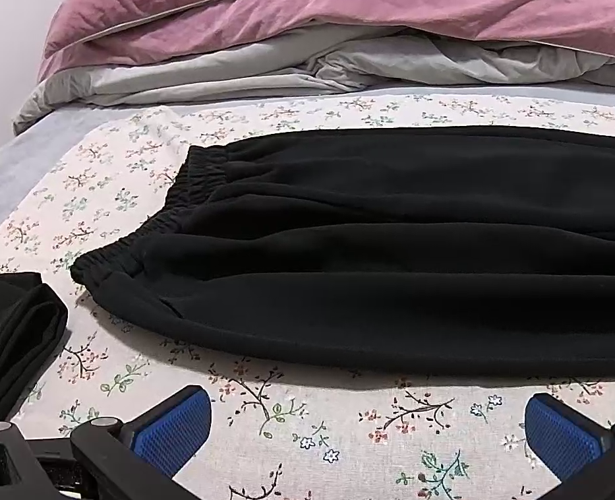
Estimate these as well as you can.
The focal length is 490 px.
Locate a pink duvet and estimate the distance from the camera (inches).
Answer:
column 449, row 7, 26.3 inches
does the surface at column 361, row 137 sit closer to the lens than the floral cloth @ column 316, row 443 does
Answer:
No
camera to the surface at column 14, row 141 distance pls
Answer:
31.1 inches
